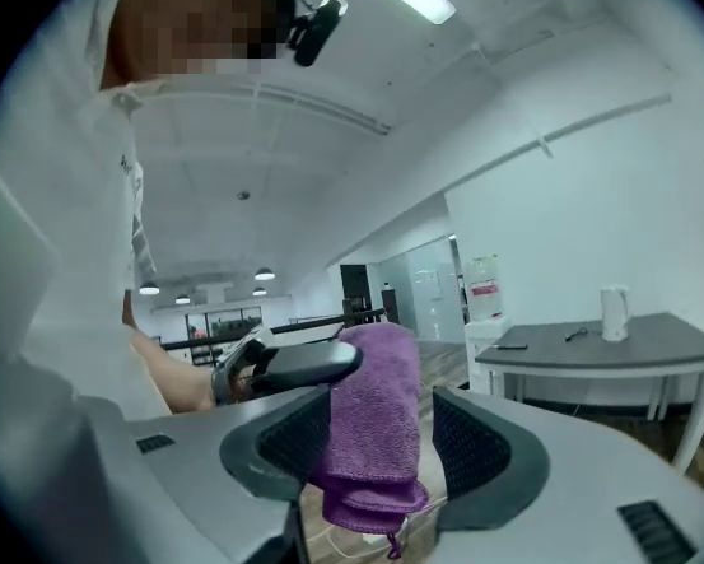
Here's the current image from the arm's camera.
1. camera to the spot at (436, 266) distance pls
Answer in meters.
About 4.045 meters from the camera.
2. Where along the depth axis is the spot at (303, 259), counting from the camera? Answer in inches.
Looks like 198.3 inches.
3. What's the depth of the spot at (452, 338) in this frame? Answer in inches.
145.4 inches, roughly.
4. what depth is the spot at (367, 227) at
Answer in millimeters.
The spot at (367, 227) sits about 2914 millimeters away.
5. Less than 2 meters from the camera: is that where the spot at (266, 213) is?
No.
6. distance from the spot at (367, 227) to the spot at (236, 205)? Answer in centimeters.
They're about 285.0 centimeters apart.
